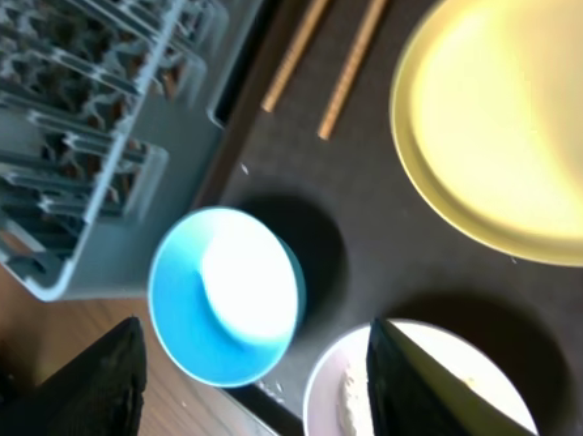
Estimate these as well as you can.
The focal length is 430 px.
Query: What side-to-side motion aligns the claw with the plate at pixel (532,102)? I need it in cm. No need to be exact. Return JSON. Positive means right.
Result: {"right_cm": 17}
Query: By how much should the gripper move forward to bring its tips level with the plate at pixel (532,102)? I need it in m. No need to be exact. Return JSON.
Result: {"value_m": 0.18}
